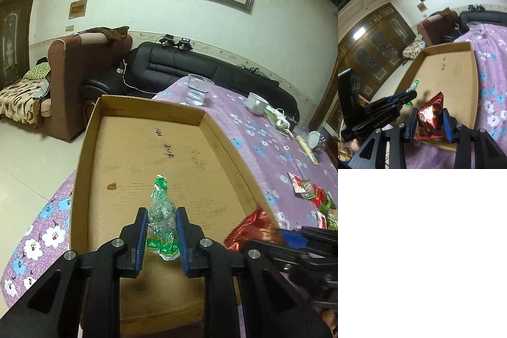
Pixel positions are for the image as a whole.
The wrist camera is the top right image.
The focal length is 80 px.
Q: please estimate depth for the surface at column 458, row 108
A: Close to 14.3 cm.
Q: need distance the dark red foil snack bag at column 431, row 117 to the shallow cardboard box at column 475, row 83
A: That's roughly 11.1 cm.
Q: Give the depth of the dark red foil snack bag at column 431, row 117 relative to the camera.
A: Approximately 9.8 cm.
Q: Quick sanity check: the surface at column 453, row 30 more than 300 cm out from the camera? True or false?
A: false
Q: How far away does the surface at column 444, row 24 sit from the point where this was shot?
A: About 105.7 cm.
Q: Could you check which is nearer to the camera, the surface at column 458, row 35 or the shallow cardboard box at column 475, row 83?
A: the shallow cardboard box at column 475, row 83
